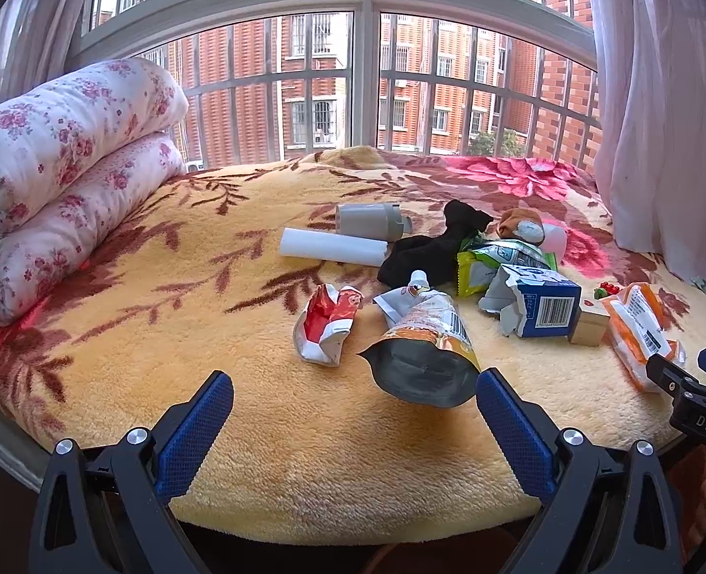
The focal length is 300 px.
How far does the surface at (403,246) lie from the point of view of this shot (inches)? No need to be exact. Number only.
12
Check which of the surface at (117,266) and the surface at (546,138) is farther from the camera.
surface at (546,138)
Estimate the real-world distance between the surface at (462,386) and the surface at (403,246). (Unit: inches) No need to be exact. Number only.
7
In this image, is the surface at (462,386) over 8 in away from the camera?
No
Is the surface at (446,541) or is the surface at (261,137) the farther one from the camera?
surface at (261,137)
